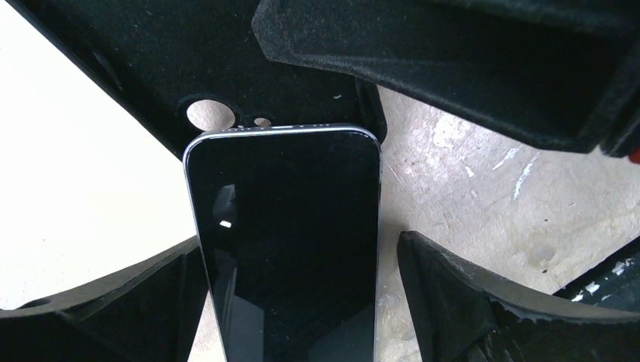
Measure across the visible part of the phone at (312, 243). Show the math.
Physical size ≈ 6.9 cm
Endpoints: (200, 243), (377, 243)
Size in the image = 377 − 200 = 177 px
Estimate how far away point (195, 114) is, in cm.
12.9
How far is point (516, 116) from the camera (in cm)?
5.9
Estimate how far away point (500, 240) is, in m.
0.153
